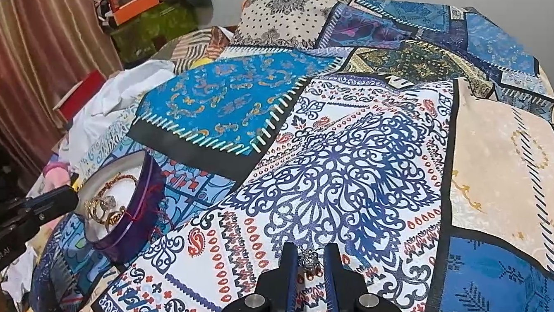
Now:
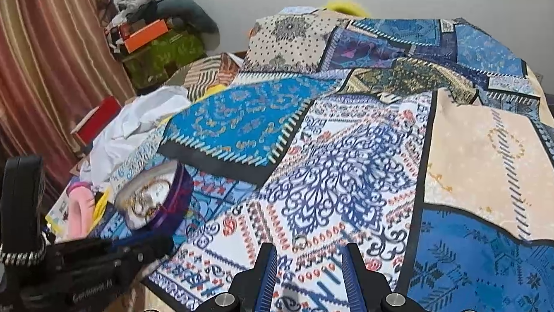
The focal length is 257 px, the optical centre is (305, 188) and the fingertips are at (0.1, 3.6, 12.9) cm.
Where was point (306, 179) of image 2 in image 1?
[299, 185]
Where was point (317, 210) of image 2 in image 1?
[313, 233]
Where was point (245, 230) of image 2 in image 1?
[216, 252]
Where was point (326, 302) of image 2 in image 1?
out of view
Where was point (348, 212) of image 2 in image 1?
[354, 239]
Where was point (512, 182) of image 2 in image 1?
[539, 198]
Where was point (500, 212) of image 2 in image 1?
[530, 238]
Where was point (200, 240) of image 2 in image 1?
[161, 260]
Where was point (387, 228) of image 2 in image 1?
[406, 262]
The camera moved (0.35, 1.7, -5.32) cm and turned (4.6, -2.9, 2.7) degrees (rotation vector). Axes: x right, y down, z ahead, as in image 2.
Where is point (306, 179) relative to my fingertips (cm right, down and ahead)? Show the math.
In image 1: (299, 185)
Lens distortion: small
Without the rotation = (299, 185) rotated by (-4.6, 2.9, -2.7) degrees = (312, 206)
Disparity in y = 206 - 179 = 27 px
Pixels from centre = 206 - 188 = 18 px
Depth = (focal length * move down - pixels from centre * move ahead) / disparity = (257 * 1.7 - 18 * (-5.32)) / 27 = (436.9 - (-95.76)) / 27 = 532.66 / 27 = 19.7 cm
Right of the camera = (x - centre x) * depth / focal length = (306 - 305) * 19.7 / 257 = 0.1 cm
Down from the camera = (y - centre y) * depth / focal length = (179 - 188) * 19.7 / 257 = -0.7 cm
From the fingertips = (right, down, depth) - fingertips = (0.1, -0.7, 19.7) - (0.1, 3.6, 12.9) = (0.0, -4.3, 6.8) cm
Between the fingers? no
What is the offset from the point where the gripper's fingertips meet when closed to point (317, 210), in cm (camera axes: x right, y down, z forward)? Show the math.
In image 1: (313, 233)
Lens distortion: small
Without the rotation = (313, 233) rotated by (-4.6, 2.9, -2.7) degrees = (329, 254)
Disparity in y = 254 - 210 = 44 px
Pixels from centre = 254 - 188 = 66 px
Depth = (focal length * move down - pixels from centre * move ahead) / disparity = (257 * 1.7 - 66 * (-5.32)) / 44 = (436.9 - (-351.12)) / 44 = 788.02 / 44 = 17.9 cm
Right of the camera = (x - centre x) * depth / focal length = (317 - 305) * 17.9 / 257 = 0.8 cm
Down from the camera = (y - centre y) * depth / focal length = (210 - 188) * 17.9 / 257 = 1.5 cm
From the fingertips = (right, down, depth) - fingertips = (0.8, 1.5, 17.9) - (0.1, 3.6, 12.9) = (0.7, -2.1, 5.0) cm
Between the fingers? no
